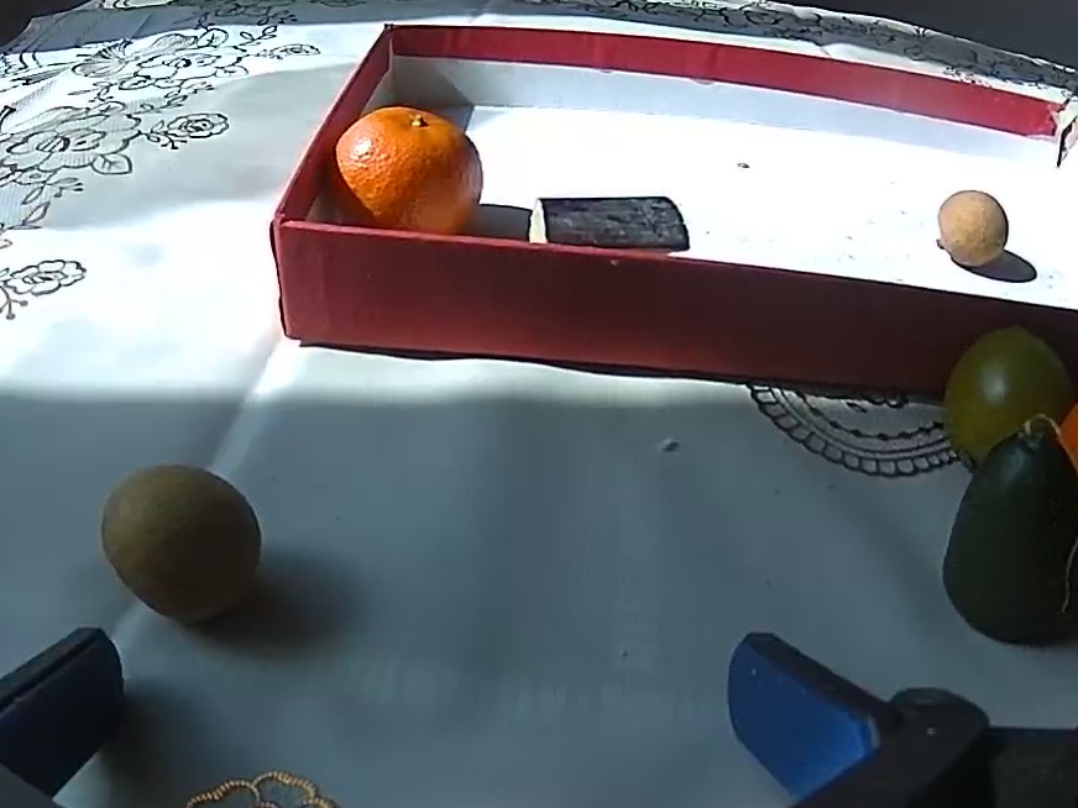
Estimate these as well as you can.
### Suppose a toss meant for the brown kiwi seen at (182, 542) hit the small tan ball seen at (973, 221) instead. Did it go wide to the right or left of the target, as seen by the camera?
right

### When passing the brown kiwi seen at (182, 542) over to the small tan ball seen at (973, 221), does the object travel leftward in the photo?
no

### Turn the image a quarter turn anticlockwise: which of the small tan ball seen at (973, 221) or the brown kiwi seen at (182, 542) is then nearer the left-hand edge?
the small tan ball

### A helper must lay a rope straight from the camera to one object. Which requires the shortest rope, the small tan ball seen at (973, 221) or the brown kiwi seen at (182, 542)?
the brown kiwi

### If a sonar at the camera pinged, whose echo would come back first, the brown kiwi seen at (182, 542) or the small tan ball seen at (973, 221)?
the brown kiwi

